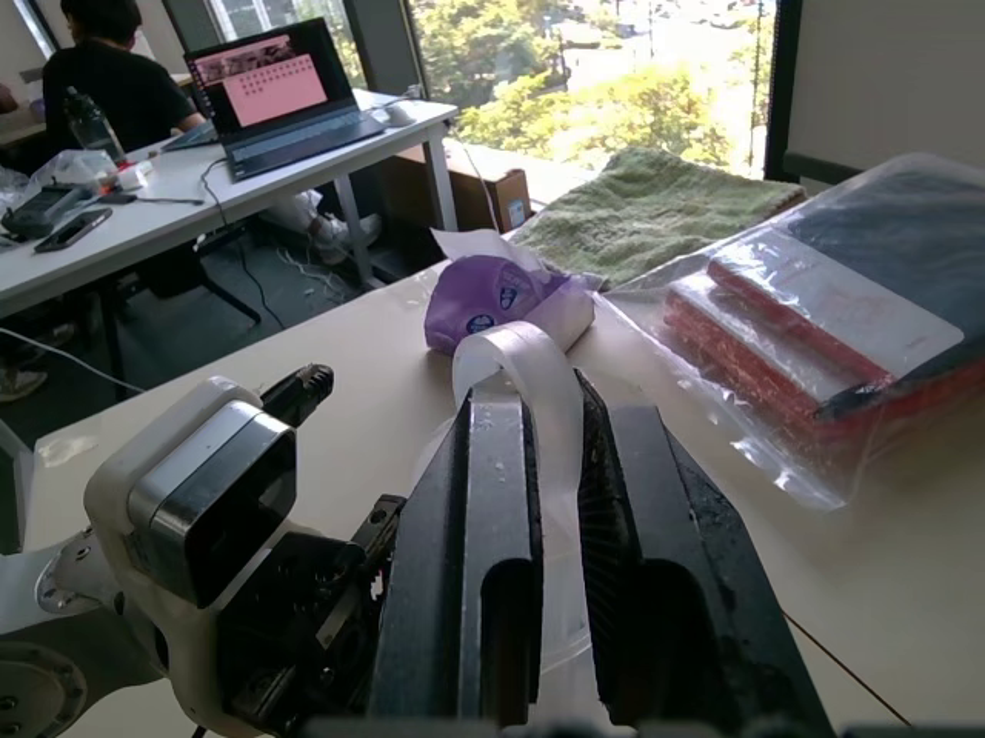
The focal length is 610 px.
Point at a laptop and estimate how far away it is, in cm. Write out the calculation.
Position in the image: (274, 93)
Endpoints: (211, 118), (343, 73)
Size in pixels = sqrt((343 - 211)^2 + (118 - 73)^2) = 139 px
Real size ≈ 32.6 cm
Distance = focal length * real size / size in pixels = 610 * 32.6 / 139 = 143.1 cm
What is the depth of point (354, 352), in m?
0.576
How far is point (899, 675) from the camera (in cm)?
27.8
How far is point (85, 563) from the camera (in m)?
0.214
